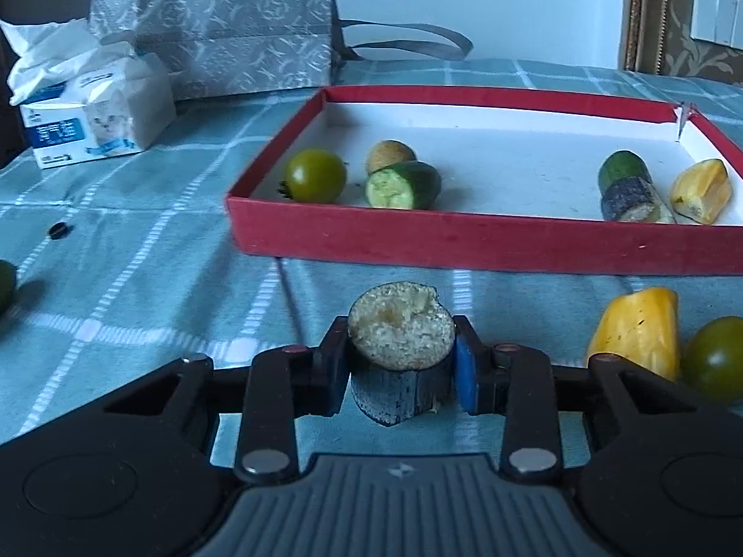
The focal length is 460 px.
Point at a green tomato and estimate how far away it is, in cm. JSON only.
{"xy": [315, 174], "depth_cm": 24.7}
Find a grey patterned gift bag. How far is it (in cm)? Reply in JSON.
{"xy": [244, 34], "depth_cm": 43.3}
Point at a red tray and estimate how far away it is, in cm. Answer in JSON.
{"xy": [518, 157], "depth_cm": 31.6}
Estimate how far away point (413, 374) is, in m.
0.122
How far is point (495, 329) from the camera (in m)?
0.185
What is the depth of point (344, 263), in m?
0.224
